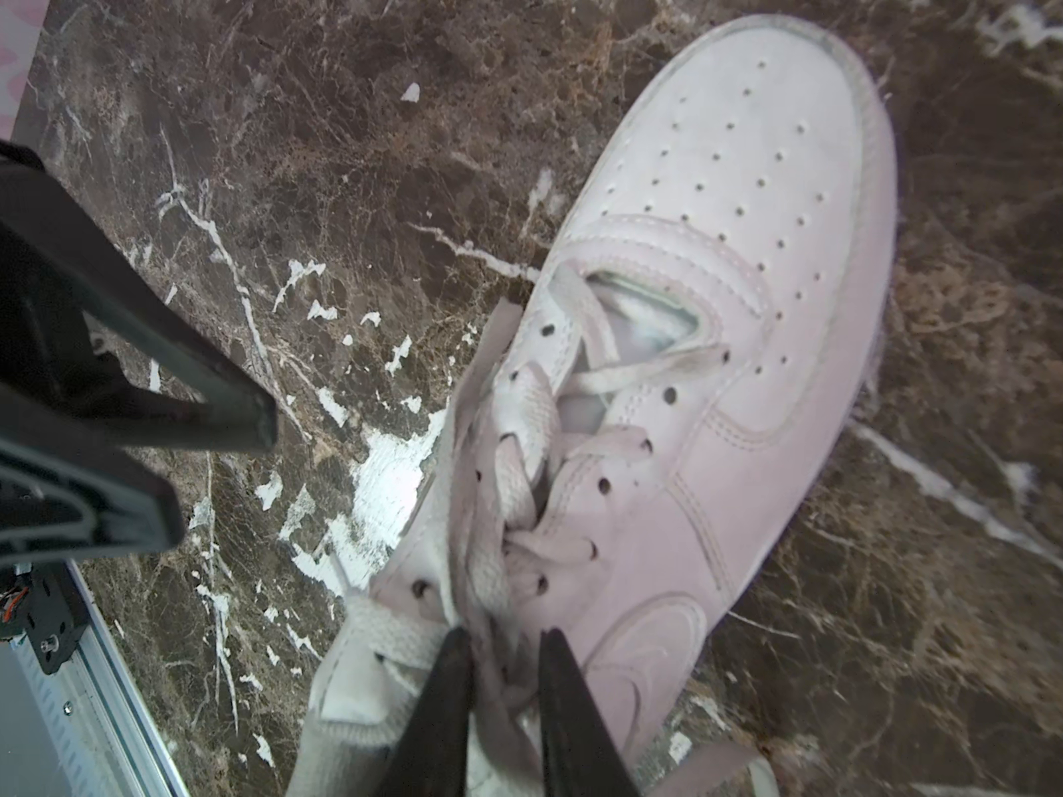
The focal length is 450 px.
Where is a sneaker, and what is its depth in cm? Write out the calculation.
Pixel: (651, 405)
Edges: (475, 747), (837, 38)
Apparent size = sqrt((837 - 475)^2 + (747 - 38)^2) = 796 px
Real size ≈ 16.7 cm
Distance from the camera = focal length * real size / apparent size = 450 * 16.7 / 796 = 9.4 cm
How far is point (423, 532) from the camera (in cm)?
10.0
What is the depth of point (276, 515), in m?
0.26
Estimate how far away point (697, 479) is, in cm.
11.1
